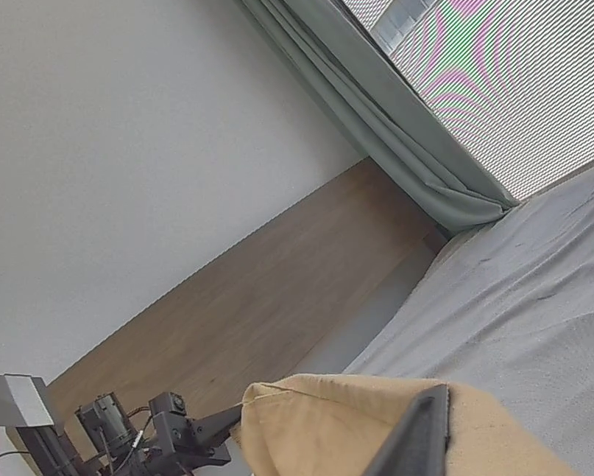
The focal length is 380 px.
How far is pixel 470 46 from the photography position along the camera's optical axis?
1.067 metres

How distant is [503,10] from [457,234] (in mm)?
831

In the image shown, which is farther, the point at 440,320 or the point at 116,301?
the point at 116,301

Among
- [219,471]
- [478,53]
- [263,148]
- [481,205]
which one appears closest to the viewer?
[219,471]

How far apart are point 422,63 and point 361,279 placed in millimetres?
804

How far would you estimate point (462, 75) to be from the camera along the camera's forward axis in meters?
1.143

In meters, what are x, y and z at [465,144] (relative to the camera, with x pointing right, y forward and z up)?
(0.598, 1.264, 0.341)

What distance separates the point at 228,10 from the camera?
5.249 feet

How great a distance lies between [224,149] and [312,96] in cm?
46.2

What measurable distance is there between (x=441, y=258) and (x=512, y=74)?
0.695 meters

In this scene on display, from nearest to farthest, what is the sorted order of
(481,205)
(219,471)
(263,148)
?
(219,471)
(481,205)
(263,148)

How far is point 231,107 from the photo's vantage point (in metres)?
1.438

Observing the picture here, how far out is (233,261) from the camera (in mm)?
1202

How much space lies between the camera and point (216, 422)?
0.504 m

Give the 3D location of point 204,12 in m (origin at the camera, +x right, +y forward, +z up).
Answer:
(-0.461, 1.553, 0.931)

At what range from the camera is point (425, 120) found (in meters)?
1.224

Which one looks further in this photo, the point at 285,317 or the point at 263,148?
the point at 263,148

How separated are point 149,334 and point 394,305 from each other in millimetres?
760

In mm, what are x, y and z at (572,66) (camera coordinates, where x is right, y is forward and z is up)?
(781, 846, 511)

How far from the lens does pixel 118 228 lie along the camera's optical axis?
116.5 centimetres

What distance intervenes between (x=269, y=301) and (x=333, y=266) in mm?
244

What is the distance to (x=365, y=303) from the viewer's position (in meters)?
1.263

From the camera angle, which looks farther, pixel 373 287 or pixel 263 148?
pixel 263 148
